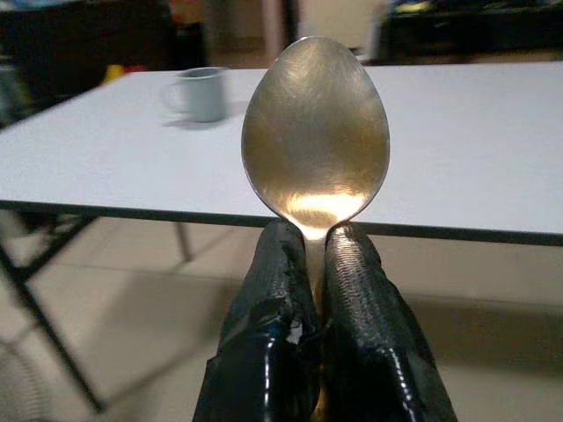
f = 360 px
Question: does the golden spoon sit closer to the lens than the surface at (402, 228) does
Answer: yep

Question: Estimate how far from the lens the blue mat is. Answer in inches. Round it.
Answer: no blue mat in this image

